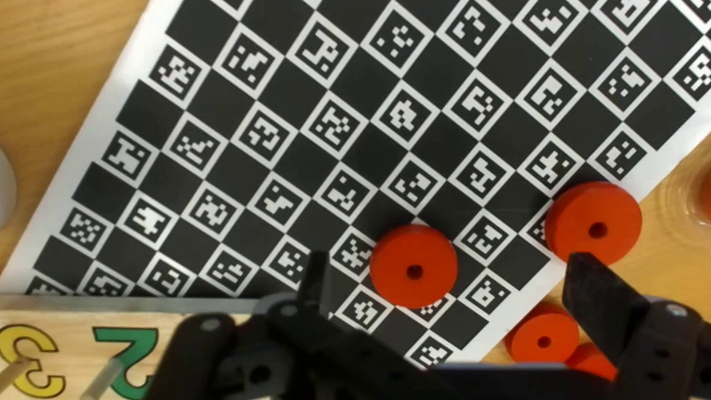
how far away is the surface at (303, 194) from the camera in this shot 18.3 centimeters.
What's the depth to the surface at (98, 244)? 19.2 centimeters.
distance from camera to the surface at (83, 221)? 18.9 centimeters.
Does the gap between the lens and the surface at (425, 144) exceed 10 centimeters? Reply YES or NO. YES.
